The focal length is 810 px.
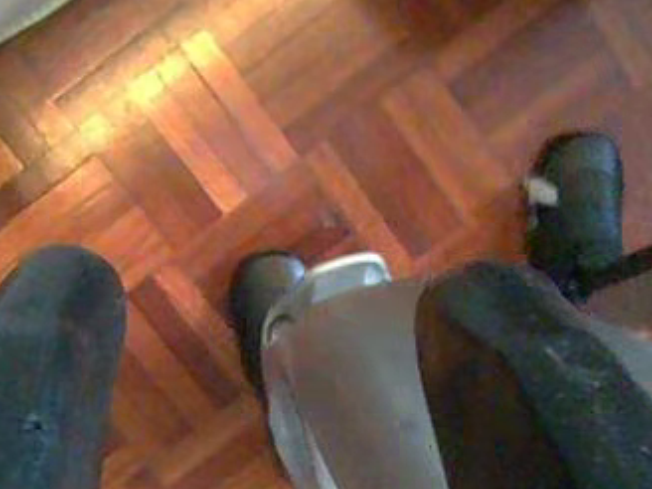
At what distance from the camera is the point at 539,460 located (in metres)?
0.07

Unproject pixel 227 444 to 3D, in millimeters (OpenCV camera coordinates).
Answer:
(-83, 167, 671)

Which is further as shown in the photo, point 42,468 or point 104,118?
point 104,118

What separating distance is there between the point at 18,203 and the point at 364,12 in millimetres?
312

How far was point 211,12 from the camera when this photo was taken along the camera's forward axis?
2.062 feet

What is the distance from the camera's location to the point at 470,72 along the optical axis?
0.67 meters

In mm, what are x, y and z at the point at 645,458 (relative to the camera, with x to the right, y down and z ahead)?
(25, 17, 67)

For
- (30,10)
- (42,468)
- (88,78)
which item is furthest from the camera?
(88,78)

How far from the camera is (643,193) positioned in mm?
713

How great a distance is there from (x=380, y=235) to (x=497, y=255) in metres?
0.10

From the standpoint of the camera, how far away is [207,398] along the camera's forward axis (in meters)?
0.66

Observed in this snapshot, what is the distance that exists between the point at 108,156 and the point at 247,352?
0.19 meters

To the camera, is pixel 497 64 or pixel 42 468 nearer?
pixel 42 468

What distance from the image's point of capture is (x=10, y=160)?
61.2cm

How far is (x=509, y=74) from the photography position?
68.1 cm

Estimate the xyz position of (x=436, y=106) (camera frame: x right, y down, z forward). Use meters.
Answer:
(0.087, -0.111, 0.671)

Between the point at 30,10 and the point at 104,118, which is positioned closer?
the point at 30,10

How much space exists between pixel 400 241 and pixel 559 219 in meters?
0.12

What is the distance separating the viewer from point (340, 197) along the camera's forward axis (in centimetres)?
66.4

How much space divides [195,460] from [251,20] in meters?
0.36

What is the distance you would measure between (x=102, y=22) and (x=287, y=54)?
0.15 metres

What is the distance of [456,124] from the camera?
2.224 ft

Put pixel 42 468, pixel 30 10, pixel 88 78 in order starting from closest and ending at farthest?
pixel 42 468, pixel 30 10, pixel 88 78
